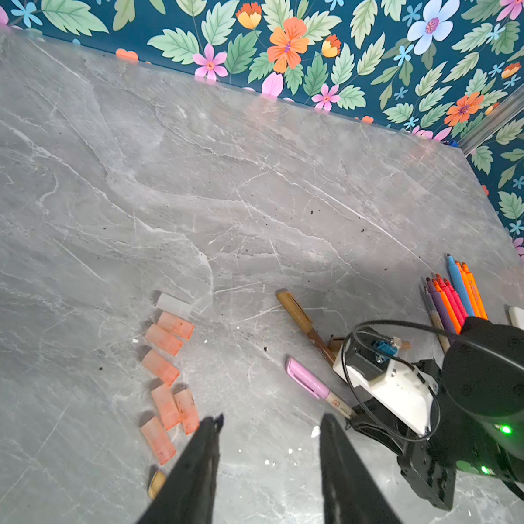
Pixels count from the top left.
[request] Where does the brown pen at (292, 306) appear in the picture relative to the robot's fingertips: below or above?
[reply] above
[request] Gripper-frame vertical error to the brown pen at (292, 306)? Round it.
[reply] down 12 cm
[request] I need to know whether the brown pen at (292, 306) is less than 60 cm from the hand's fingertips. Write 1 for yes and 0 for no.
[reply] 1
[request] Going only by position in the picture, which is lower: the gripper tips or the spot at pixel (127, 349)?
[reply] the gripper tips
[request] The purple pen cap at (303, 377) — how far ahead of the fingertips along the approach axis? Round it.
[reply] 19 cm
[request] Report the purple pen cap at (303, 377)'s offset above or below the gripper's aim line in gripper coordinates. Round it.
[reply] down 17 cm
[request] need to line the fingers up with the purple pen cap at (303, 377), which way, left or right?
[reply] right
